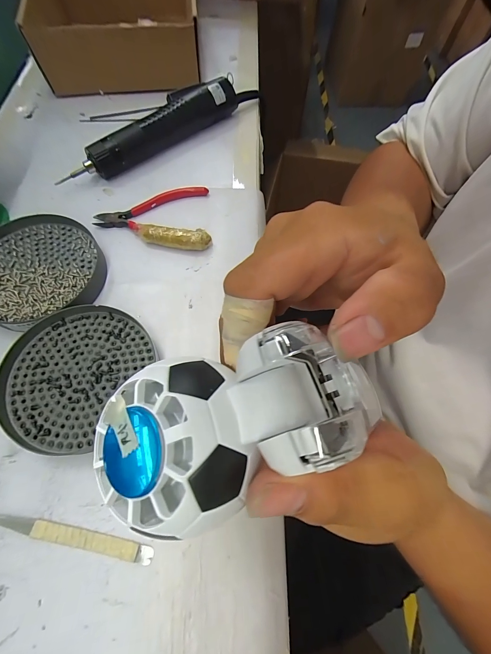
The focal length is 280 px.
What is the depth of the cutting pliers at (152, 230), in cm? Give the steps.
Edges: (93, 223), (211, 242)
Actual size across the view ≈ 12.3 cm
Size in pixels = √((211 − 93)² + (242 − 223)²) = 120 px
Depth = focal length × actual size / size in pixels = 280 × 12.3 / 120 = 28.7 cm
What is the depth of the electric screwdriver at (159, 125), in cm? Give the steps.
Edges: (55, 182), (234, 89)
Actual size across the view ≈ 23.9 cm
Size in pixels = √((234 − 55)² + (182 − 89)²) = 202 px
Depth = focal length × actual size / size in pixels = 280 × 23.9 / 202 = 33.1 cm
